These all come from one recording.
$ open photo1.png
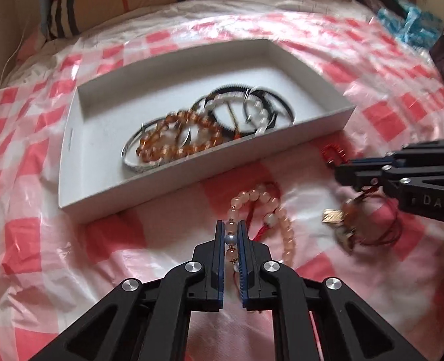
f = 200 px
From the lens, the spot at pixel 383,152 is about 18.1 cm away.
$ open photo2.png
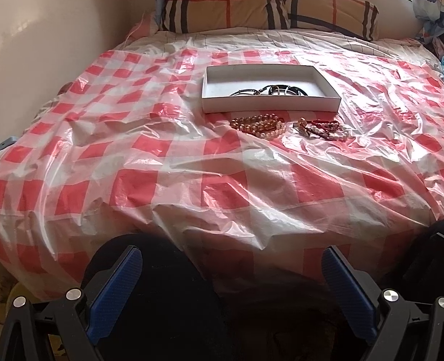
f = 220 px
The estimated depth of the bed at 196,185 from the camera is 27.5 cm.
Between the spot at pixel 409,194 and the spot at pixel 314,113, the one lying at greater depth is the spot at pixel 314,113.
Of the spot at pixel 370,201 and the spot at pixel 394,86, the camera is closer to the spot at pixel 370,201.
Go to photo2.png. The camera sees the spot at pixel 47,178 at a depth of 29.4 cm.
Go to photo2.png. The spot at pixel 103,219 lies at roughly 24.4 cm from the camera.
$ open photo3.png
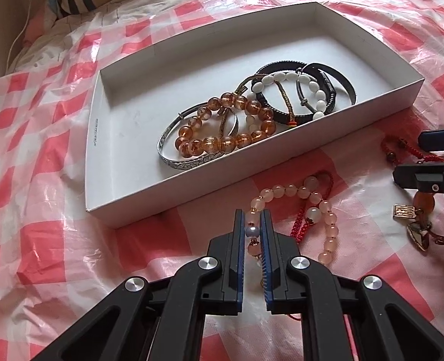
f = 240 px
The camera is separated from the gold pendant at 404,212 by 12.1 cm.
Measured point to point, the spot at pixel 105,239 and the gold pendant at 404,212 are 21.2 cm apart.
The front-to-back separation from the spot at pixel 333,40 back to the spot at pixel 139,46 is 10.9 cm.
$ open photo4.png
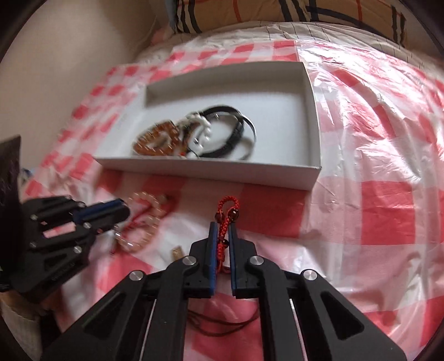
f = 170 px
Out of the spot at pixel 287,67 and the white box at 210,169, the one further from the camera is the spot at pixel 287,67.
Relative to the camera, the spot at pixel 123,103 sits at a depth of 34.5 cm.
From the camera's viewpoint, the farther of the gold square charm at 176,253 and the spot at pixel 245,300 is the gold square charm at 176,253.
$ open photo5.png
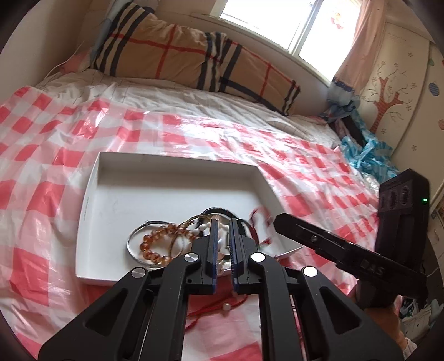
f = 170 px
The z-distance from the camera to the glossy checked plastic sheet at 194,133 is 45.2 cm.
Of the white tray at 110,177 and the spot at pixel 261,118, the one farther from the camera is the spot at pixel 261,118.
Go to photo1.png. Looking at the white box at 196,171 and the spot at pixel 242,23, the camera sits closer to the white box at 196,171.
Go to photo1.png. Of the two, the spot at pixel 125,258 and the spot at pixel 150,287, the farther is the spot at pixel 125,258.
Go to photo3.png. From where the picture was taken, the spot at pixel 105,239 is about 16.0 cm away.
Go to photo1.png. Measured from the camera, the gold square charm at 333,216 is 14.3 cm away.
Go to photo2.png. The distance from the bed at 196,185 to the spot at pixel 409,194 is 29.8 cm.
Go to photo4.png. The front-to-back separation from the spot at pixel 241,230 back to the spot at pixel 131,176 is 7.0 cm.
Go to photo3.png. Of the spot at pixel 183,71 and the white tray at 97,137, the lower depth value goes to the white tray at 97,137.
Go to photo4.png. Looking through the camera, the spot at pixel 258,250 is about 12.1 cm away.
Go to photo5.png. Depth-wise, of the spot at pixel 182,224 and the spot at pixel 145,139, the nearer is the spot at pixel 182,224.
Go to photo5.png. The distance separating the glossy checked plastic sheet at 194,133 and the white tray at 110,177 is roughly 27.7 cm.
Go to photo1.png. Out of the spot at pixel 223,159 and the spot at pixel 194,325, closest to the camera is the spot at pixel 194,325.
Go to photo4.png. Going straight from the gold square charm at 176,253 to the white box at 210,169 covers 7.8 cm.
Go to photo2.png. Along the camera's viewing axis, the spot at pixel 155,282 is 19.9 cm out.
